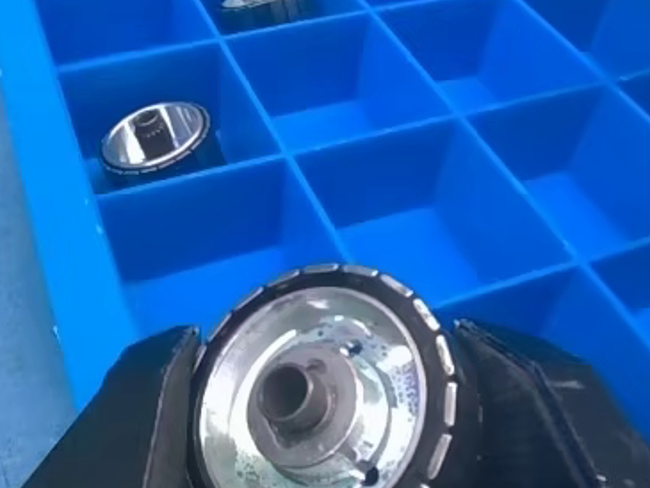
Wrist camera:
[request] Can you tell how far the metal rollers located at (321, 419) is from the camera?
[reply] 0.087 m
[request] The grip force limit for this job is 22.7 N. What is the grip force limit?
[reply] The grip force limit is 22.7 N.
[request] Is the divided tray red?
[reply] No, the divided tray is blue.
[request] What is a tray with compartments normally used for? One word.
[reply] Sorting
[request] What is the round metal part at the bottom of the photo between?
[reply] It is between the two black gripper fingers.
